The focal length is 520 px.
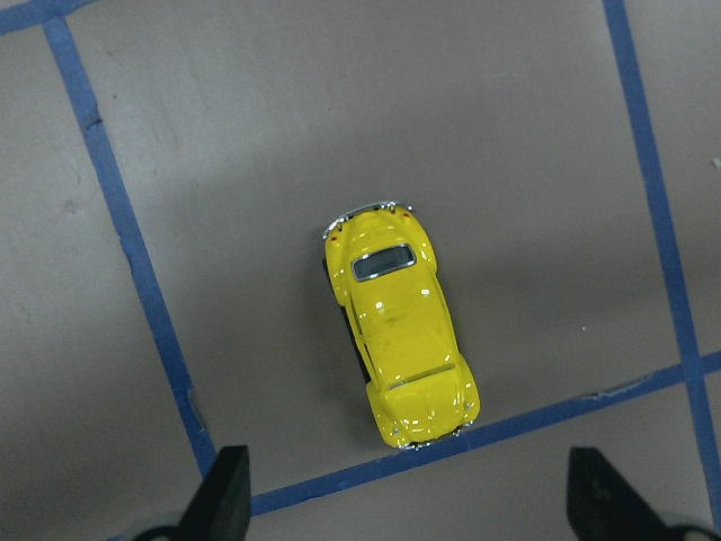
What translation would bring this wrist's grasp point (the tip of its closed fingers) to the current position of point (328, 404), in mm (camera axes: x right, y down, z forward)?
(-29, 6, 90)

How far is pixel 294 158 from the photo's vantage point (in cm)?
23.6

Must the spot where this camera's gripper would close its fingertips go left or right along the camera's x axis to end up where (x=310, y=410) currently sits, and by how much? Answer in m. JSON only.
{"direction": "left", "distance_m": 0.038}

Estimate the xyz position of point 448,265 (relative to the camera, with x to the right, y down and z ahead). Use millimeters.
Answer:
(40, -3, 247)

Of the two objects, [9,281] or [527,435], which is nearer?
[9,281]

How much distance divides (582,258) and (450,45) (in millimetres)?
117

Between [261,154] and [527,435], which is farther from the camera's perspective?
[527,435]

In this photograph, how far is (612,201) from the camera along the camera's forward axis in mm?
247

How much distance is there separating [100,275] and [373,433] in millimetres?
146

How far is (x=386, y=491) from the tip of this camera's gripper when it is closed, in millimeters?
110

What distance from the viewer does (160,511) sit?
250mm

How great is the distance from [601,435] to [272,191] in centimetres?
20.1

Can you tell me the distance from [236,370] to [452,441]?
110 mm

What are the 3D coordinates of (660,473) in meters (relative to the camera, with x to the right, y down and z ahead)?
(0.151, 0.103, 0.265)

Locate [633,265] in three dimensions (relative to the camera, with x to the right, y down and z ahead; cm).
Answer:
(13.0, -0.3, 25.2)

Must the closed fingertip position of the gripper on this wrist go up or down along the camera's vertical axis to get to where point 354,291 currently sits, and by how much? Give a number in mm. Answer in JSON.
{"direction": "up", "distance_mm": 50}

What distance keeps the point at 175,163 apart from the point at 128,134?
2.3 centimetres

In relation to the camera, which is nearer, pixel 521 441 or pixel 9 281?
pixel 9 281

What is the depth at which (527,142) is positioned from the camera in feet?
0.79

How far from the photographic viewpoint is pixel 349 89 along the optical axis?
23.4cm

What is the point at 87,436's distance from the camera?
0.800 ft

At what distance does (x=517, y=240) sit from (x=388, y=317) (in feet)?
0.26

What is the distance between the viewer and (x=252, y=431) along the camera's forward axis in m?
0.25

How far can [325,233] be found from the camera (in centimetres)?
23.8

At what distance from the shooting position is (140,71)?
0.746 feet
